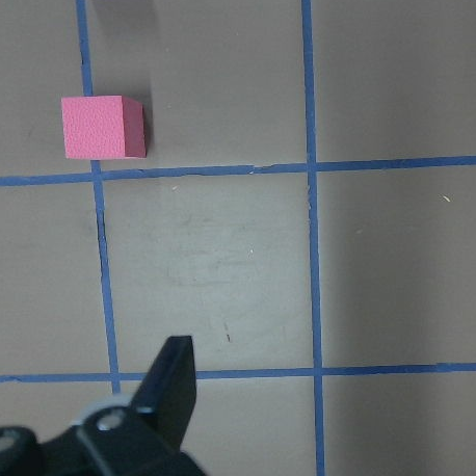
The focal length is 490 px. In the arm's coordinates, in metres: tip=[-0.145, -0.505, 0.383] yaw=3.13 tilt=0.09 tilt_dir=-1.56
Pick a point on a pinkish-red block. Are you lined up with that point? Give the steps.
Pinkish-red block: at (102, 128)
Going straight down, the gripper lands at: (324, 218)
Error right in the picture ≈ -0.215 m
Error up in the picture ≈ 0.098 m
Picture right, in the arm's axes = (cos(yaw), sin(yaw)) = (cos(3.13), sin(3.13)) = (-1.000, 0.012)
Picture up, in the arm's axes = (-sin(yaw), cos(yaw)) = (-0.012, -1.000)
Move = error right × picture right + error up × picture up = -0.215 × (-1.000, 0.012) + 0.098 × (-0.012, -1.000) = (0.214, -0.101) m
Goal = tip + move = (-0.145, -0.505) + (0.214, -0.101) = (0.069, -0.606) m
Length of the move = √(0.214² + (-0.101)²) = 0.237 m
Lined up (within 0.02 m)? 0.237 ≥ 0.02, so no
